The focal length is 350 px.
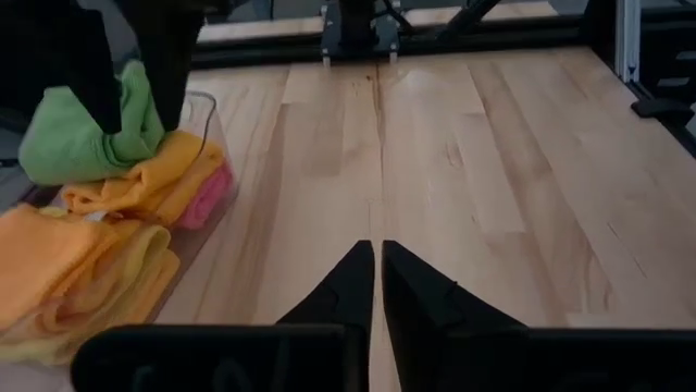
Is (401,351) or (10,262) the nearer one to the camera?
(401,351)

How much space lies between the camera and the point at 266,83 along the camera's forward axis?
1.783 ft

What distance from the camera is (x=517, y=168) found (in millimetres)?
382

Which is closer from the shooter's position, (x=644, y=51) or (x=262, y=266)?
(x=262, y=266)

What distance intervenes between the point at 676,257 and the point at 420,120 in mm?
288

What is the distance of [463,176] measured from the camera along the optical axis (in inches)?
14.94

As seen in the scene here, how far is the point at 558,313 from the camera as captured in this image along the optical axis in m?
0.27

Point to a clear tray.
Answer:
[203,107]

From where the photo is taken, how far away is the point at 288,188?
0.39 metres

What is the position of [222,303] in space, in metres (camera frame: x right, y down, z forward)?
(-0.110, 0.089, 0.300)

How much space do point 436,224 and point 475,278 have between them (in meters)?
0.06

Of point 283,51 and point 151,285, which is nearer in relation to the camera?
point 151,285

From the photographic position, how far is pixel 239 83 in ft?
1.80

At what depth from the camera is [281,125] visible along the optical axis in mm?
467

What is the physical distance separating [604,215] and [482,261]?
0.440ft

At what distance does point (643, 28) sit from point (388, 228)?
51.4 cm

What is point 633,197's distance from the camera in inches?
13.53

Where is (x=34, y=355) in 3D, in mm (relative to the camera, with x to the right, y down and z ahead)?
(-197, 97, 217)
